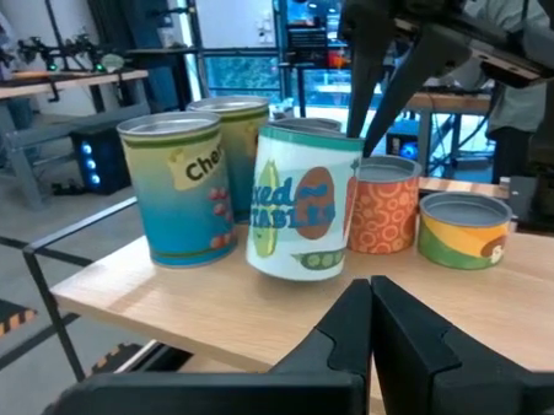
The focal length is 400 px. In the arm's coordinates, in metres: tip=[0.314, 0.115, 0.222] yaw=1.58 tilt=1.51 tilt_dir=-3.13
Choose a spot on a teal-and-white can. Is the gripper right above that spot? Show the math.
Teal-and-white can: pixel (308, 155)
Where the gripper would land: below the picture
Gap right in the picture ≈ -0.023 m
Gap up in the picture ≈ 0.119 m
Picture right, in the arm's axes = (cos(yaw), sin(yaw)) = (cos(1.58), sin(1.58)) = (-0.009, 1.000)
Picture up, in the arm's axes = (-sin(yaw), cos(yaw)) = (-1.000, -0.009)
Move = gap right · picture right + gap up · picture up = -0.023 · (-0.009, 1.000) + 0.119 · (-1.000, -0.009) = (-0.119, -0.024) m
Target = tip + move = (0.314, 0.115) + (-0.119, -0.024) = (0.195, 0.091) m
Distance to move = √((-0.119)² + (-0.024)²) = 0.121 m
Lined up (within 0.02 m)? 0.121 ≥ 0.02, so no
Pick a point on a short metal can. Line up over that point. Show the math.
Short metal can: pixel (175, 159)
Where the gripper would land: below the picture
Gap right in the picture ≈ -0.111 m
Gap up in the picture ≈ 0.156 m
Picture right, in the arm's axes = (cos(yaw), sin(yaw)) = (cos(1.58), sin(1.58)) = (-0.009, 1.000)
Picture up, in the arm's axes = (-sin(yaw), cos(yaw)) = (-1.000, -0.009)
Move = gap right · picture right + gap up · picture up = -0.111 · (-0.009, 1.000) + 0.156 · (-1.000, -0.009) = (-0.155, -0.112) m
Target = tip + move = (0.314, 0.115) + (-0.155, -0.112) = (0.159, 0.003) m
Distance to move = √((-0.155)² + (-0.112)²) = 0.191 m
Already lined up (within 0.02 m)? 0.191 ≥ 0.02, so no
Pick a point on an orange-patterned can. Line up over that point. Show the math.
Orange-patterned can: pixel (382, 232)
Where the gripper would land: below the picture
Gap right in the picture ≈ 0.026 m
Gap up in the picture ≈ 0.171 m
Picture right, in the arm's axes = (cos(yaw), sin(yaw)) = (cos(1.58), sin(1.58)) = (-0.009, 1.000)
Picture up, in the arm's axes = (-sin(yaw), cos(yaw)) = (-1.000, -0.009)
Move = gap right · picture right + gap up · picture up = 0.026 · (-0.009, 1.000) + 0.171 · (-1.000, -0.009) = (-0.171, 0.024) m
Target = tip + move = (0.314, 0.115) + (-0.171, 0.024) = (0.143, 0.139) m
Distance to move = √((-0.171)² + 0.024²) = 0.173 m
Already lined up (within 0.02 m)? 0.173 ≥ 0.02, so no
